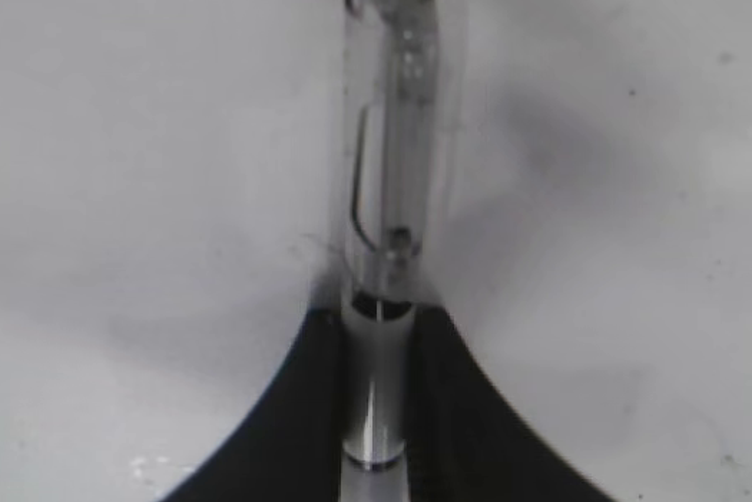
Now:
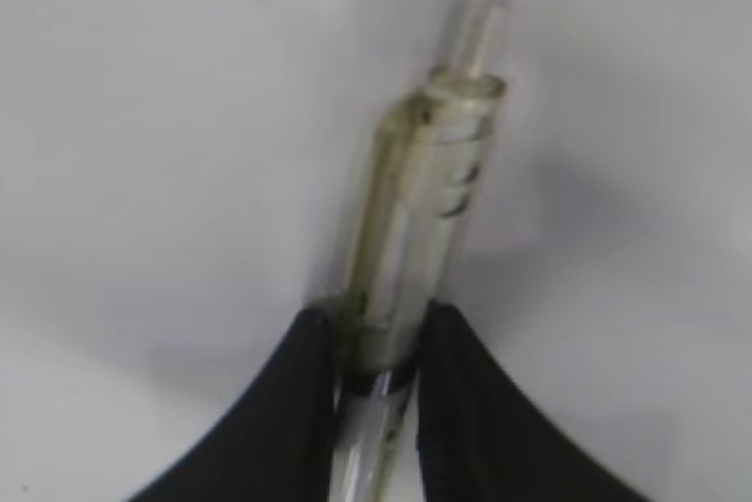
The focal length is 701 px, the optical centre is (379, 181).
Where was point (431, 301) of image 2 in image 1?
moved
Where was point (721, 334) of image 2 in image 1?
[71, 306]
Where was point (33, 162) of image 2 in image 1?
out of view
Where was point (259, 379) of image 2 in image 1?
on the gripper
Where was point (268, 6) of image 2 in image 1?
out of view
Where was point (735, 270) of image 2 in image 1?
[58, 245]
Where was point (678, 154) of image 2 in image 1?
out of view
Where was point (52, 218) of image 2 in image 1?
out of view
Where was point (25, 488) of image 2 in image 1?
out of view
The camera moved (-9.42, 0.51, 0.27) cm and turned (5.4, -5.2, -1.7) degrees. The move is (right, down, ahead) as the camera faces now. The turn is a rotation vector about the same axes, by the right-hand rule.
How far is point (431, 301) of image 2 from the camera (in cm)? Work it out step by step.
Match in image 1: it moved, so can't triangulate
Estimated depth ≈ 11.1 cm
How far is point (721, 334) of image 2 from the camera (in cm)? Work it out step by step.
Match in image 1: (71, 306)
Lens distortion: small
Corrected for the turn = (71, 306) rotated by (-5.4, 5.2, 1.7) degrees = (134, 362)
Parallax in x = 134 − 721 = -587 px
Pixels from centre = 134 − 379 = -245 px
Depth = (focal length × move right − pixels from centre × move ahead) / parallax = (701 × (-9.42) − (-245) × 0.27) / (-587) = (-6603.42 − (-66.15)) / (-587) = -6537.27 / (-587) = 11.1 cm
